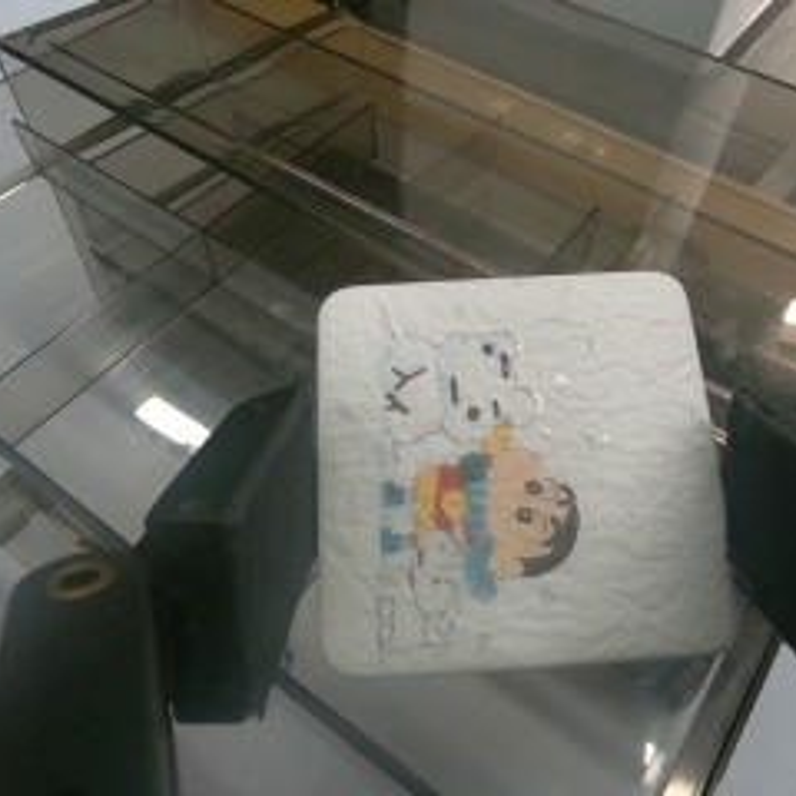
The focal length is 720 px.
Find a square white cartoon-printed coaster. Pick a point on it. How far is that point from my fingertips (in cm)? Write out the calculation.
Where the fingertips would meet: pixel (513, 438), depth ≈ 11.2 cm
Square white cartoon-printed coaster: pixel (522, 515), depth ≈ 8.6 cm
Forward = object depth − fingertip depth = 8.6 − 11.2 = -2.6 cm
Right of the fingertips ≈ -0.1 cm
Down from the fingertips ≈ 0.8 cm
Straight-line distance = √(forward² + right² + down²) = √((-2.6)² + (-0.1)² + 0.8²) = 2.7 cm
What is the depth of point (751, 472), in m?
0.083
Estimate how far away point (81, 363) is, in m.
0.254
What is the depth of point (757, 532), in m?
0.082
